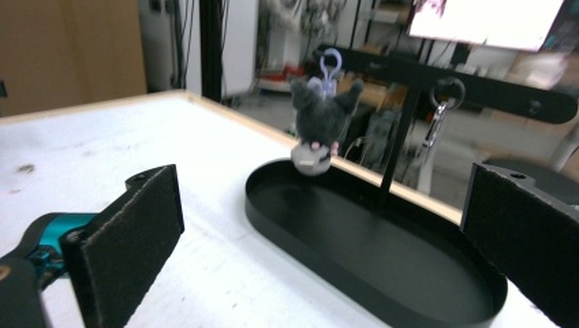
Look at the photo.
**Checking: how far is the point at (159, 205) from my camera right now?**
3.1 inches.

**Is the point at (71, 129) in excess of 10 inches from the lens?**
Yes.

**Does the point at (126, 217) lie farther from the camera than the point at (301, 260)?**
No.

